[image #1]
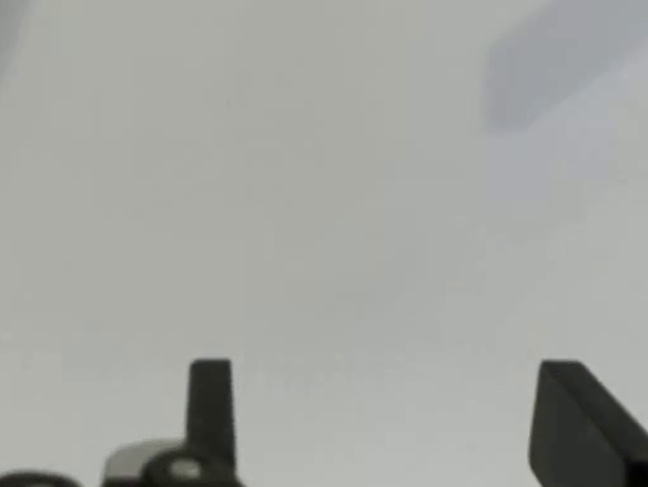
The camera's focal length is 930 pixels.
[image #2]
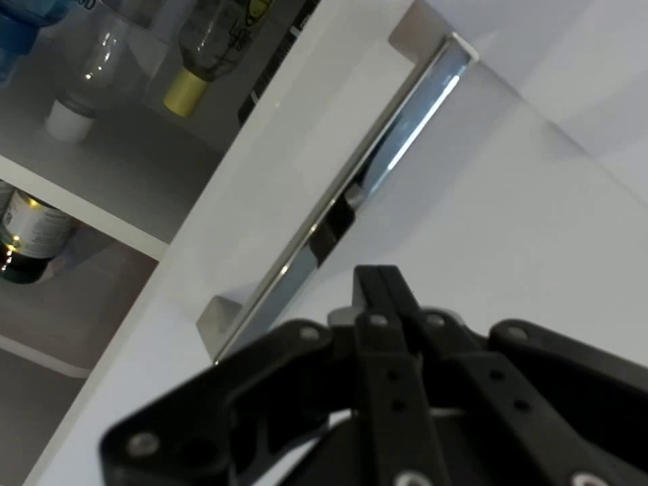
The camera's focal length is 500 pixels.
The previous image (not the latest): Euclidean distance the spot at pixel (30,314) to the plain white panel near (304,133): 7.9 cm
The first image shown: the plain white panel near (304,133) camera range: 22.1 cm
